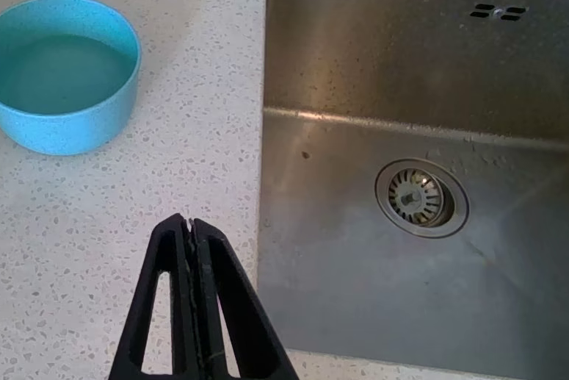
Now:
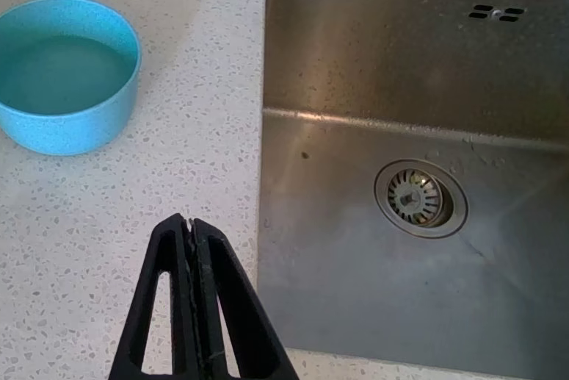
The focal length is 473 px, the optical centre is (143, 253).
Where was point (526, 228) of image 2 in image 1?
[527, 227]
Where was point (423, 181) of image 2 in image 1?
[424, 180]
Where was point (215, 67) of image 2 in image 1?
[215, 67]
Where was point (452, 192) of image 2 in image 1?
[453, 191]
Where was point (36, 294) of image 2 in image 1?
[35, 294]
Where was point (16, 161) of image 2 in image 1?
[15, 161]
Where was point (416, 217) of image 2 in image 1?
[417, 217]
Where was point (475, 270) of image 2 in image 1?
[476, 270]
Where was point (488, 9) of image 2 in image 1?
[490, 8]
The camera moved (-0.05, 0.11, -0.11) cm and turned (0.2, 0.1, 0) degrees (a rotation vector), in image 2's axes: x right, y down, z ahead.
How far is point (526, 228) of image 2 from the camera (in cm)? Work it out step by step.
In image 1: (527, 227)
Lens distortion: too large to triangulate
Estimated depth: about 45.0 cm
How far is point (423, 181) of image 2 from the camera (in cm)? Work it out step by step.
In image 1: (424, 180)
Lens distortion: small
Without the rotation = (424, 180) rotated by (-0.2, -0.1, 0) degrees = (423, 182)
Disparity in y = 182 - 181 = 1 px, too small to triangulate
Estimated depth: about 47.4 cm
